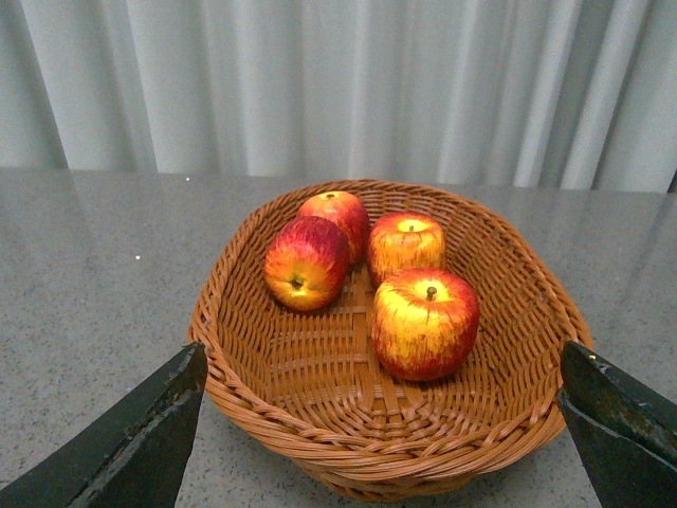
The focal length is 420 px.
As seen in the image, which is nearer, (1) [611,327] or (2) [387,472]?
(2) [387,472]

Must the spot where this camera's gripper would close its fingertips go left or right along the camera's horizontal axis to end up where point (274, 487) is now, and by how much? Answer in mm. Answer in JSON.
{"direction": "left", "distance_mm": 43}

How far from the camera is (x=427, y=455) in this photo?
17.2 centimetres

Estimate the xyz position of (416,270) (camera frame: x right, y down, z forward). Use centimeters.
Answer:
(5.2, 0.7, 28.5)

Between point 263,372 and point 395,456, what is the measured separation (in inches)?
5.08

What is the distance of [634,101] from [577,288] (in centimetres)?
39.3

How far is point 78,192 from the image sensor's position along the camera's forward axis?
60.7 cm

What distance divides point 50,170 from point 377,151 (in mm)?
534

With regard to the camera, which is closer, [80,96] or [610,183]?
[80,96]

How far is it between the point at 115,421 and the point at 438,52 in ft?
2.113

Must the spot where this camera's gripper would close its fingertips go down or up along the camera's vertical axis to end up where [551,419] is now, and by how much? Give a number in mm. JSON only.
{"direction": "down", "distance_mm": 49}

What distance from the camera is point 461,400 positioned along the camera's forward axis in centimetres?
26.7

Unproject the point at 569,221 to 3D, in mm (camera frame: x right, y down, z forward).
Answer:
(301, -50, 547)

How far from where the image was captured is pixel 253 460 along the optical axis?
24.0cm

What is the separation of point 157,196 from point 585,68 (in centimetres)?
63.9

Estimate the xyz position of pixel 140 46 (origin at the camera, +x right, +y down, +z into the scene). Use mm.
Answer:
(-273, -295, 576)

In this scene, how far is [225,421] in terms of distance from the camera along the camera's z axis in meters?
0.263

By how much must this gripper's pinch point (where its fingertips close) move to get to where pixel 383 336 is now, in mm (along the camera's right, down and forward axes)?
(19, 26, 163)

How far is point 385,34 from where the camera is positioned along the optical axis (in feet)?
1.891

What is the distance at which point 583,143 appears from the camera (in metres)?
0.633

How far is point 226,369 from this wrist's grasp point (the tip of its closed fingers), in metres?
0.130

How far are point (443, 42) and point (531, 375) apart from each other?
0.505m

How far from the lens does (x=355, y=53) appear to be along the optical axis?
22.71 inches

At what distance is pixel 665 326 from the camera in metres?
0.360

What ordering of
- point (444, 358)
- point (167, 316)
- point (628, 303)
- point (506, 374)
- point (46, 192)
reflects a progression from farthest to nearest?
point (46, 192)
point (628, 303)
point (167, 316)
point (506, 374)
point (444, 358)

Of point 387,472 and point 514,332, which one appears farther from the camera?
point 514,332

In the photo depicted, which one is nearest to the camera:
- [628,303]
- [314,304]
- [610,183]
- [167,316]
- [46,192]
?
[314,304]
